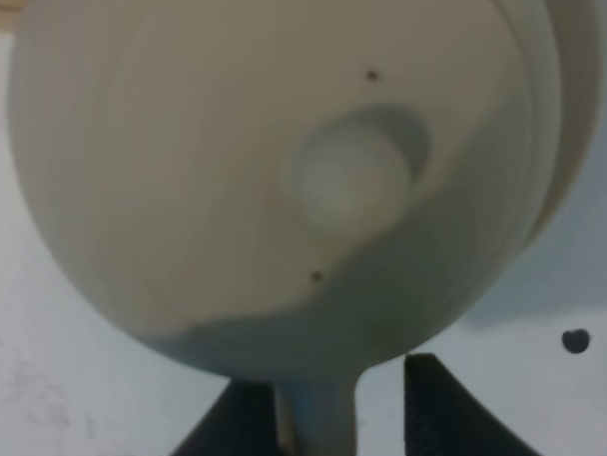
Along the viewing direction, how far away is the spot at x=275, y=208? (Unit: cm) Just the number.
8.8
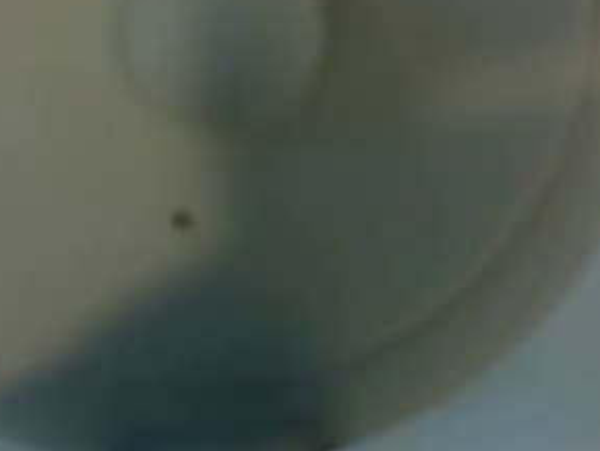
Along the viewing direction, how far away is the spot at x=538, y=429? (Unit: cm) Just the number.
17.7
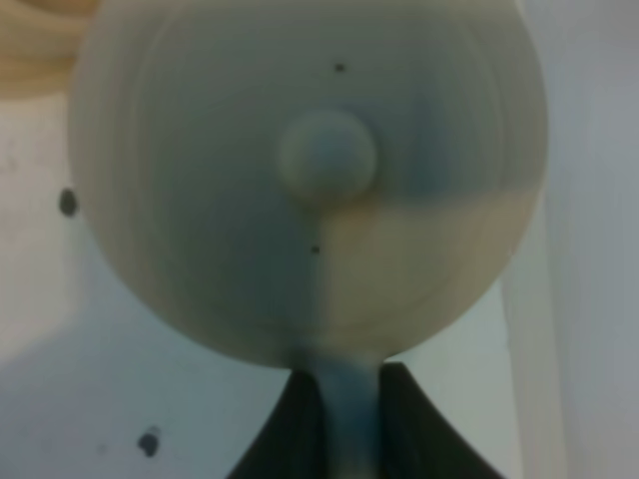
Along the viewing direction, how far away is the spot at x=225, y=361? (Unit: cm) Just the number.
21.6
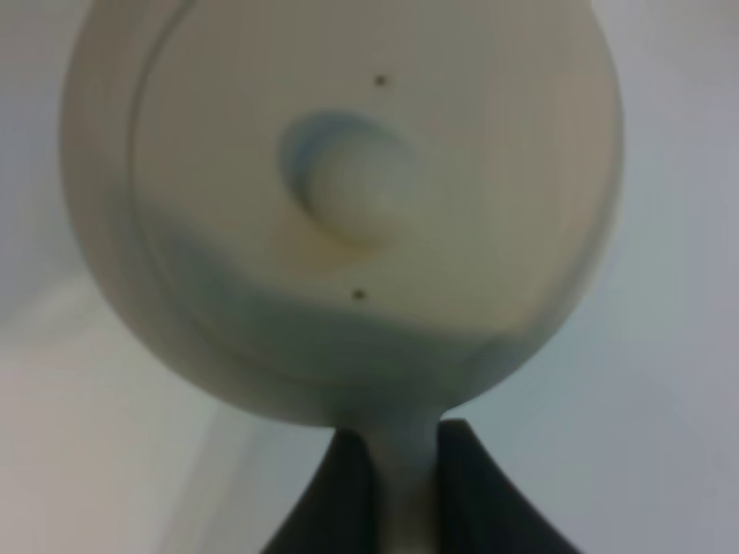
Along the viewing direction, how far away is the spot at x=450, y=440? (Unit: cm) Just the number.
10.6
